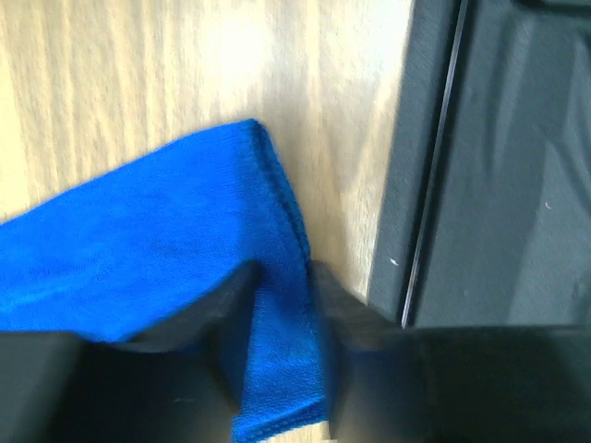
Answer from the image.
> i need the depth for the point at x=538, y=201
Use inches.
Roughly 5.3 in.
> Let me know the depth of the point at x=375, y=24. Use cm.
Roughly 12.2 cm.
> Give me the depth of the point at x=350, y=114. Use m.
Roughly 0.131 m.
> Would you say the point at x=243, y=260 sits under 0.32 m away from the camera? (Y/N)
Y.
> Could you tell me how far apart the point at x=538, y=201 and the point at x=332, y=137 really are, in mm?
Roughly 81 mm.
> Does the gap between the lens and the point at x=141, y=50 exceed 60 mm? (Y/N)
Y.
